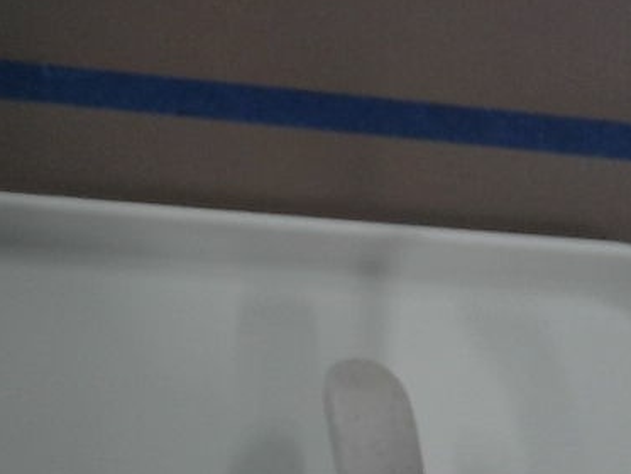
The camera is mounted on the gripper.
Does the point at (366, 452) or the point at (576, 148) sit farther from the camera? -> The point at (576, 148)
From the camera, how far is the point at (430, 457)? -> ~18.7 cm
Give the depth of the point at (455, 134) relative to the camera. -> ~20.3 cm
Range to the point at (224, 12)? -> ~20.9 cm
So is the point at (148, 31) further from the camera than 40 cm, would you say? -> No
